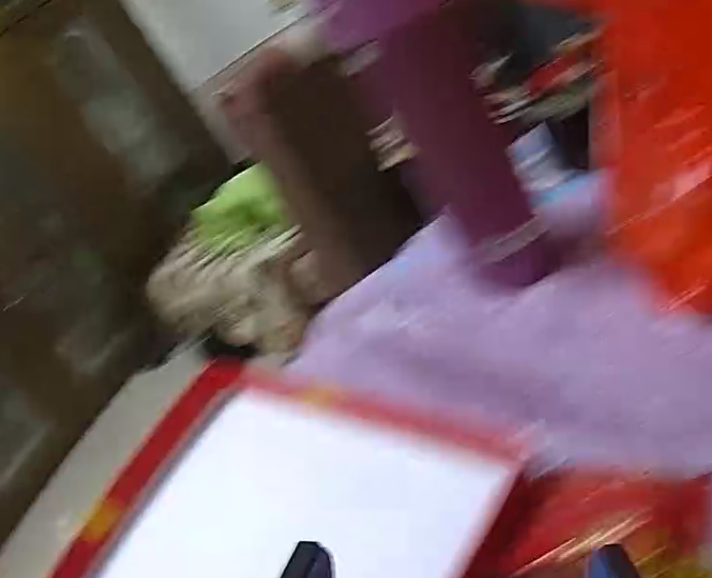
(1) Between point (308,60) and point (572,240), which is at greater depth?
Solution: point (308,60)
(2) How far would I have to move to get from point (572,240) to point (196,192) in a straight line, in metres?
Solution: 3.18 m
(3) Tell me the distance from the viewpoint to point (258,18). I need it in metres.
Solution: 2.57 m
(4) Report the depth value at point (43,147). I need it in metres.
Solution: 2.74 m
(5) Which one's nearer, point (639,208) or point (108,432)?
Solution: point (639,208)
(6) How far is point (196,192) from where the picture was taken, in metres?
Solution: 3.30 m
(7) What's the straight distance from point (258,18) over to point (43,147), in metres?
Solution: 1.27 m
